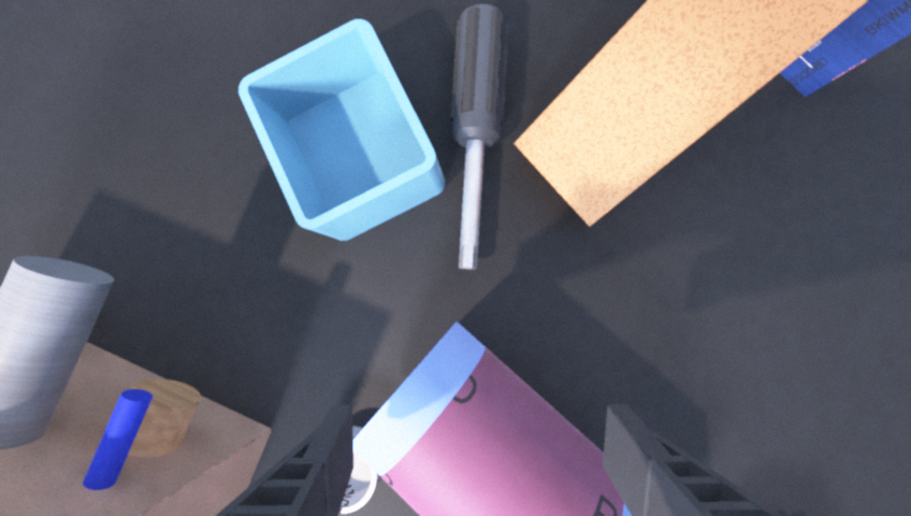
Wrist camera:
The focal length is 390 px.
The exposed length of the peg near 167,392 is 0.02 metres.
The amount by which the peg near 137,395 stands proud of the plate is 0.03 metres.
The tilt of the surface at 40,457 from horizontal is 90°.
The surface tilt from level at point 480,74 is 7°.
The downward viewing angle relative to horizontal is 84°.
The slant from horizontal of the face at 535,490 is 22°.
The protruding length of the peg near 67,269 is 0.05 metres.
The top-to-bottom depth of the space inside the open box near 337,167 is 0.03 metres.
